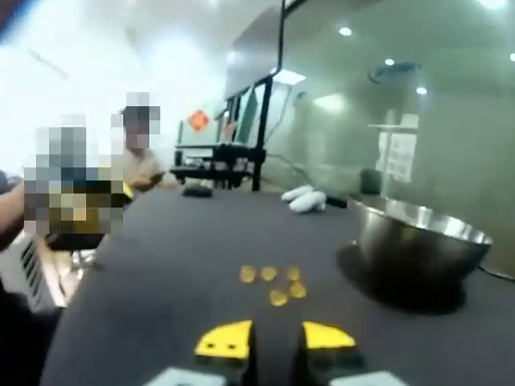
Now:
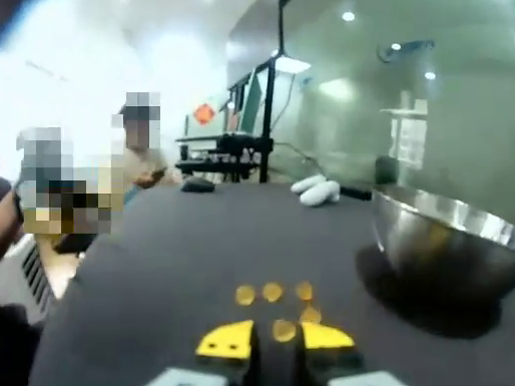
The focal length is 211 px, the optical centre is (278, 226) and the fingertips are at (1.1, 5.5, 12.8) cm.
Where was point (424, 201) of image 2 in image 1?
[393, 207]
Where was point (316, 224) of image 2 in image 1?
[304, 228]
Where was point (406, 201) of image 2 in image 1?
[380, 207]
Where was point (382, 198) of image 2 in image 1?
[356, 204]
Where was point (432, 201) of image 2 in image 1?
[400, 207]
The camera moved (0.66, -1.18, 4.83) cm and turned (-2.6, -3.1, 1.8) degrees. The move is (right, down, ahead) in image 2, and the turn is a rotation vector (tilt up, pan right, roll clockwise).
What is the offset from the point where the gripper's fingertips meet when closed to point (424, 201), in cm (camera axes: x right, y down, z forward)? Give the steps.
In image 1: (393, 207)
Lens distortion: too large to triangulate
Depth by eye ≈ 23.4 cm
Right of the camera ≈ 19.7 cm
Down from the camera ≈ -3.4 cm
From the fingertips = (right, down, depth) - fingertips = (19.7, -3.4, 23.4) - (1.1, 5.5, 12.8) = (18.6, -8.9, 10.6) cm
Between the fingers? no
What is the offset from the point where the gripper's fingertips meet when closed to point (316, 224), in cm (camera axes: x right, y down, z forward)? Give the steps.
In image 1: (304, 228)
Lens distortion: small
Without the rotation = (304, 228) rotated by (2.6, 3.1, -1.8) degrees = (316, 217)
Disparity in y = 217 - 224 = -7 px, too small to triangulate
Depth by eye ≈ 35.6 cm
Right of the camera = (x - centre x) * depth / focal length = (316 - 278) * 35.6 / 211 = 6.4 cm
Down from the camera = (y - centre y) * depth / focal length = (224 - 226) * 35.6 / 211 = -0.3 cm
From the fingertips = (right, down, depth) - fingertips = (6.4, -0.3, 35.6) - (1.1, 5.5, 12.8) = (5.3, -5.8, 22.8) cm
Between the fingers? no
